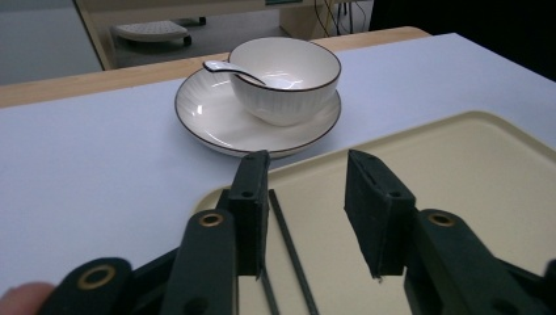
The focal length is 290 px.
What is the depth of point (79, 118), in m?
0.320
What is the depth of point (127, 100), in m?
0.348
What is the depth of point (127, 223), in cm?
23.0
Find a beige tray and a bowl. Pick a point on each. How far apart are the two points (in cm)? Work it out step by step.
Beige tray: at (475, 168), depth ≈ 29.3 cm
Bowl: at (298, 67), depth ≈ 33.0 cm
Gap in the image plane ≈ 21.5 cm
Depth gap = 33.0 - 29.3 = 3.7 cm
Distance = √(gap in the image plane² + depth gap²) = √(21.5² + 3.7²) = 21.8 cm
